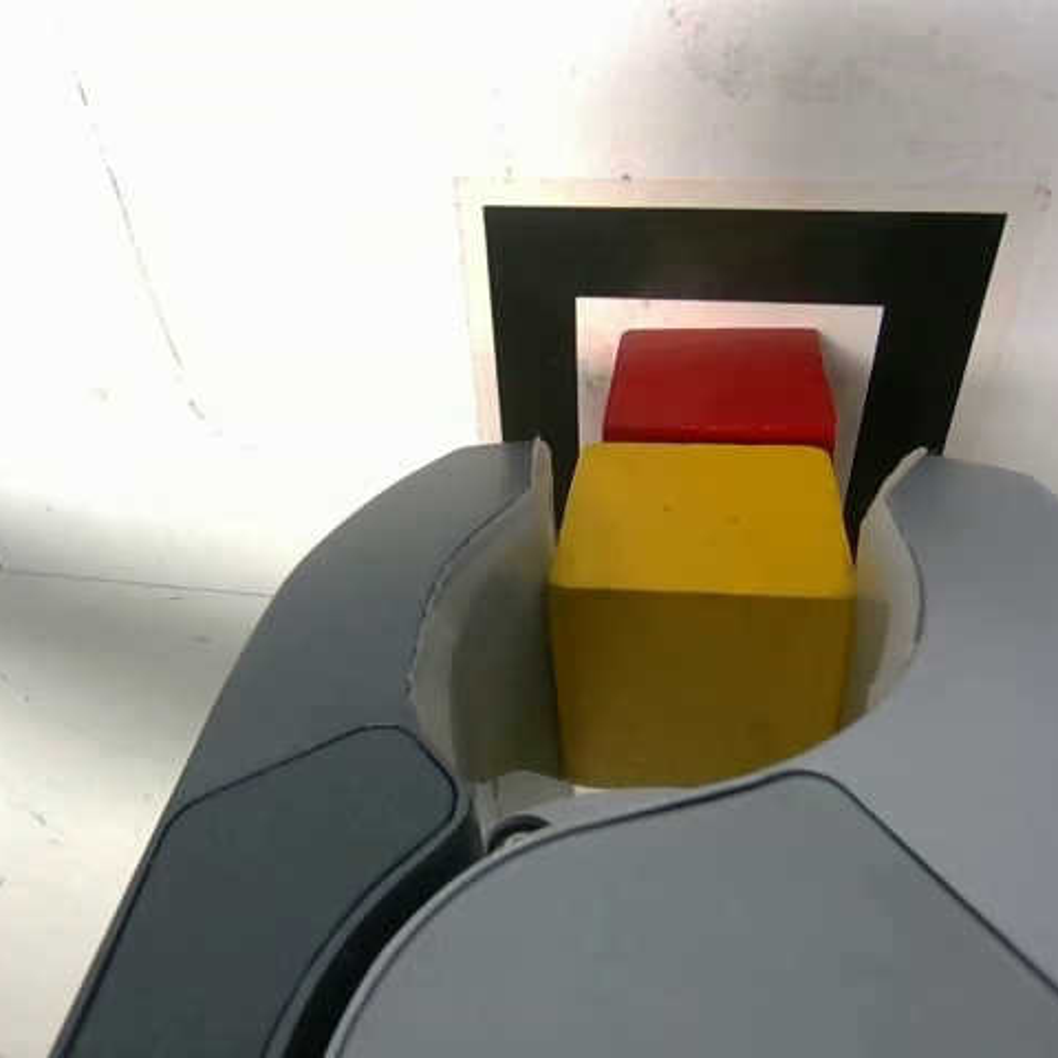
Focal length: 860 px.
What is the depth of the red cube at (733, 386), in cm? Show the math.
True size ≈ 3.8 cm
Edge pixels: (614, 380), (829, 392)
Size in the image = √((829 - 614)² + (392 - 380)²) = 215 px
Distance = focal length × true size / size in the image = 860 × 3.8 / 215 = 15.2 cm
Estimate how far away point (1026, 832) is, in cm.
5.7
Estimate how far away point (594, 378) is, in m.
0.187
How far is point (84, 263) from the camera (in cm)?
19.1
